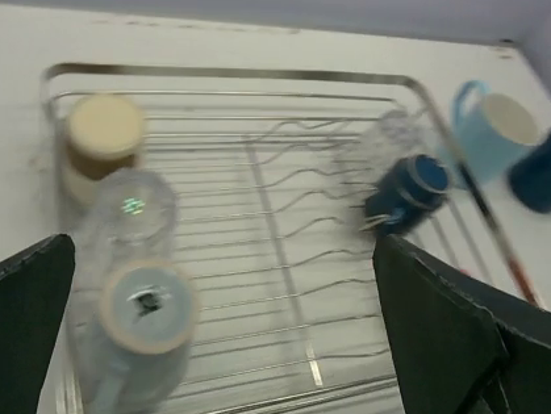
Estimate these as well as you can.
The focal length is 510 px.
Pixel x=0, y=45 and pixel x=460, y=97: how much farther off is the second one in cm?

Depth difference is 12.3 cm.

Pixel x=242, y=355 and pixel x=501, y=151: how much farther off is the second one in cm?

Depth difference is 13.7 cm.

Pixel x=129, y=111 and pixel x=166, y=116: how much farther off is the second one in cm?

Depth difference is 15.4 cm.

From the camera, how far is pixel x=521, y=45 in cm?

Around 98.0 cm.

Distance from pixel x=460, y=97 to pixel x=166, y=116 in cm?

Approximately 37.7 cm.

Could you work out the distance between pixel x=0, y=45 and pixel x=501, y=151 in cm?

Straight line: 57.9 cm.

